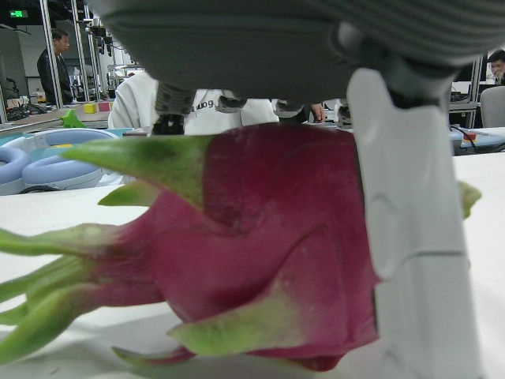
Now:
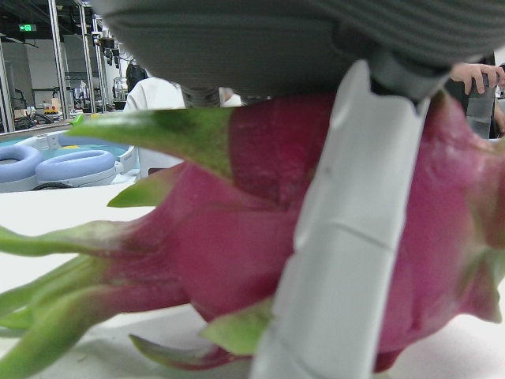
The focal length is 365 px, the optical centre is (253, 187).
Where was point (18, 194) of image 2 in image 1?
[5, 198]
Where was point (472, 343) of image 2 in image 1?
hidden
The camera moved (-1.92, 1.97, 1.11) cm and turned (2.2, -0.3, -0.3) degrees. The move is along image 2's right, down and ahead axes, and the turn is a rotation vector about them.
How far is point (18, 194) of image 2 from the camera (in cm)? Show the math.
In image 1: (5, 198)
Lens distortion: small
Without the rotation = (5, 198) rotated by (-2.2, 0.3, 0.3) degrees = (7, 211)
Parallax in y = 211 - 194 = 17 px
Pixels from centre = 211 - 187 = 24 px
Depth = (focal length * move down - pixels from centre * move ahead) / parallax = (365 * 1.97 - 24 * 1.11) / 17 = (719.05 - 26.64) / 17 = 692.41 / 17 = 40.7 cm
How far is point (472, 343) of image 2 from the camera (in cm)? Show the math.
In image 1: hidden, so can't triangulate
Depth by eye: about 15.9 cm
